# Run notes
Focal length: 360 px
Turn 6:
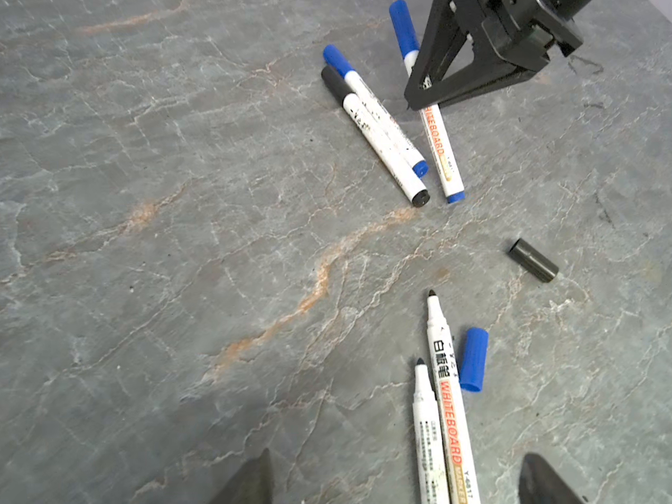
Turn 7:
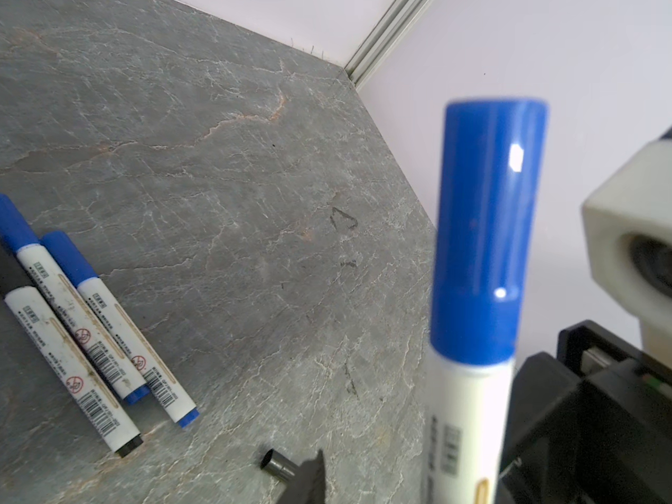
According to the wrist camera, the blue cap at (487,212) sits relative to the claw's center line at 0.074 m up.
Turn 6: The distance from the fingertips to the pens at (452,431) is 0.104 m.
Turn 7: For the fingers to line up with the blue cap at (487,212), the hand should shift 0.014 m right.
